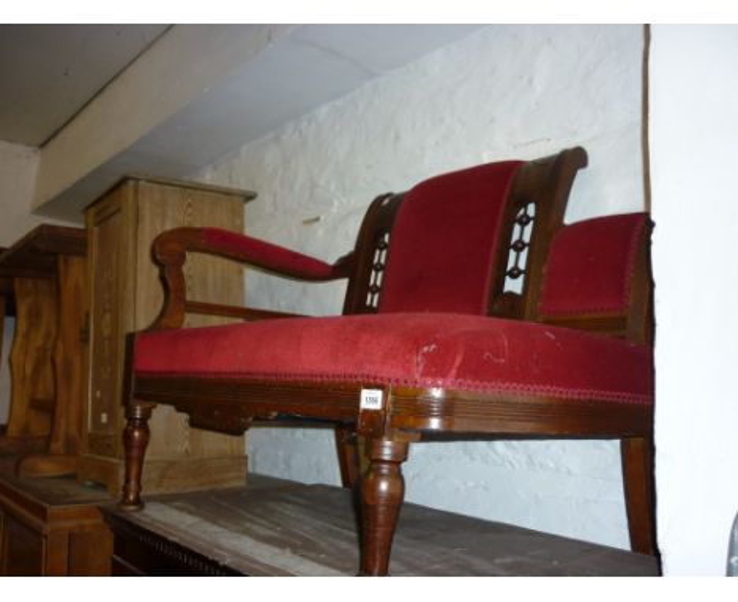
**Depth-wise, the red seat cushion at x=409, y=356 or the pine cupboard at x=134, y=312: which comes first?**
the red seat cushion

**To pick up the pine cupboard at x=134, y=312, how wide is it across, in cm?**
about 36.8 cm

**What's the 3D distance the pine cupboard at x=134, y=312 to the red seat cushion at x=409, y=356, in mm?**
about 1337 mm

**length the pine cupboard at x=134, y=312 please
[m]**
about 0.867 m

